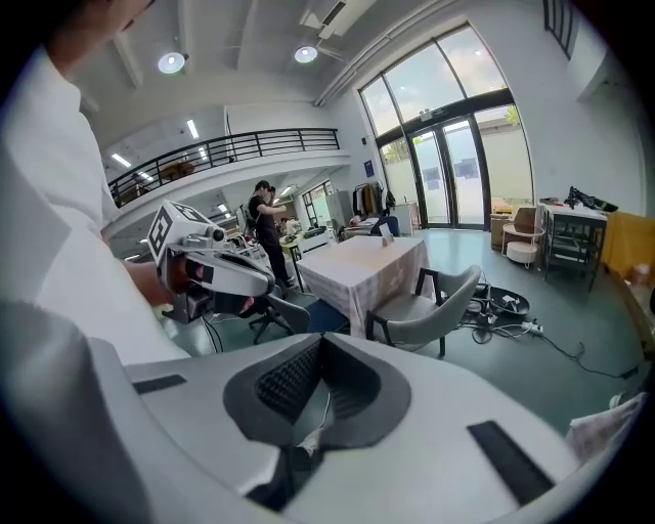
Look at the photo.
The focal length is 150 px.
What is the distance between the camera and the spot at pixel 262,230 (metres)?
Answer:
The distance from the camera to the spot at pixel 262,230 is 2.209 m.
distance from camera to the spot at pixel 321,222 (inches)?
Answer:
The distance between the lens and the spot at pixel 321,222 is 274.2 in.
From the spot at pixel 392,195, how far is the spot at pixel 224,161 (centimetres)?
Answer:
The estimated distance from the spot at pixel 224,161 to the spot at pixel 392,195 is 451.0 cm.
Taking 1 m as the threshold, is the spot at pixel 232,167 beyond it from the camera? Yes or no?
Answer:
yes
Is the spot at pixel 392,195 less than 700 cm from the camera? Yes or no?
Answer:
yes
